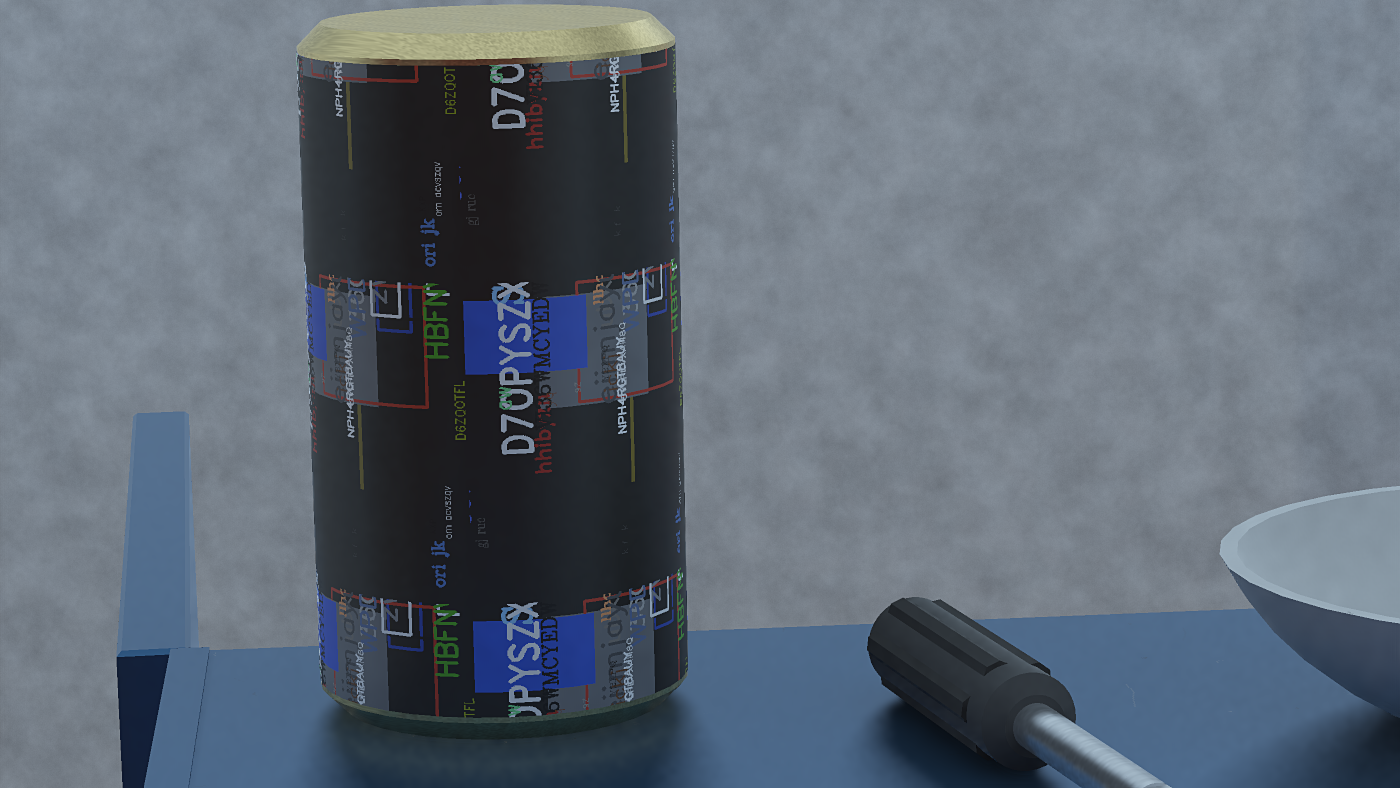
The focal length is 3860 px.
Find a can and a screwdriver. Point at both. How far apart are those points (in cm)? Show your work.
Can: at (495, 366), depth ≈ 65.1 cm
Screwdriver: at (990, 695), depth ≈ 63.5 cm
Difference in the image plane ≈ 9.9 cm
Depth difference = 65.1 - 63.5 = 1.6 cm
Straight-line distance = sqrt(difference in the image plane^2 + depth difference^2) = sqrt(9.9^2 + 1.6^2) = 10.0 cm
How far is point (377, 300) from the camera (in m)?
0.655
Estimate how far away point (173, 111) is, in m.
4.355
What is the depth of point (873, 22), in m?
4.191
